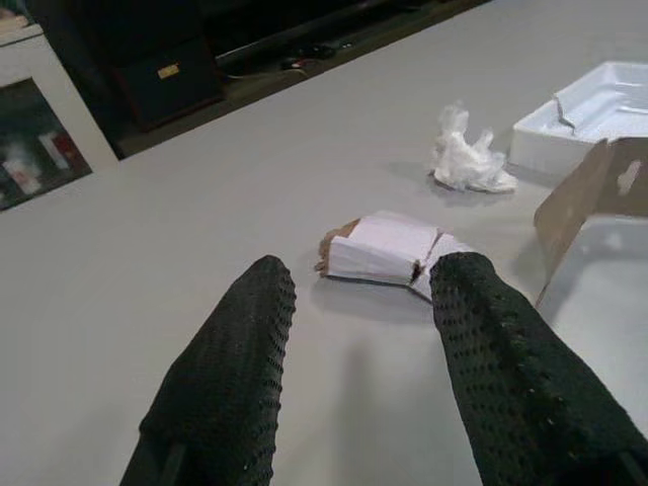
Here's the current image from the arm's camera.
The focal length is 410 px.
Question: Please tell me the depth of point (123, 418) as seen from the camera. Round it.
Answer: 22cm

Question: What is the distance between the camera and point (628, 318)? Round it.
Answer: 20cm

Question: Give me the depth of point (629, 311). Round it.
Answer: 20cm

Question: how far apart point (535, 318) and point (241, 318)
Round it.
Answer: 5cm

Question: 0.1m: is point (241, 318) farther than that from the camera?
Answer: Nope

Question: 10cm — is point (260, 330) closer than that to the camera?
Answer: Yep

